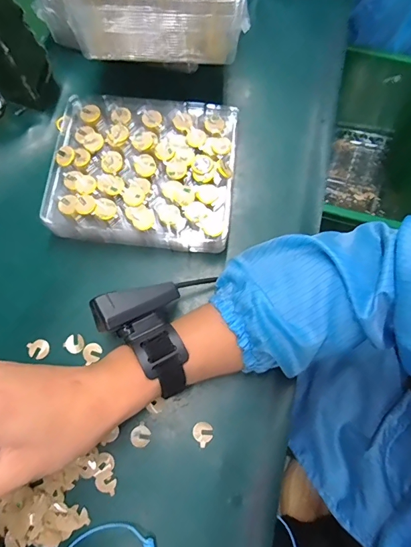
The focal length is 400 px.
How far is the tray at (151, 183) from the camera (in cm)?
40.1
